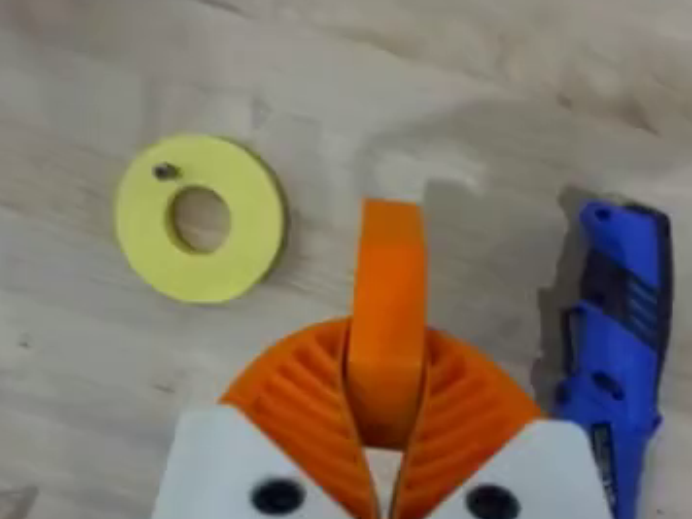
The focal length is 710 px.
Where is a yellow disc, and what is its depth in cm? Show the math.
Pixel: (191, 160)
Edge pixels: (117, 219), (284, 219)
Size in pixels = 284 - 117 = 167 px
Actual size ~ 9.1 cm
Distance from the camera = focal length * actual size / size in pixels = 710 * 9.1 / 167 = 38.7 cm
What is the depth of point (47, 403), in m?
0.42
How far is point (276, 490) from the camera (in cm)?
14.3
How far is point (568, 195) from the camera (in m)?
0.38
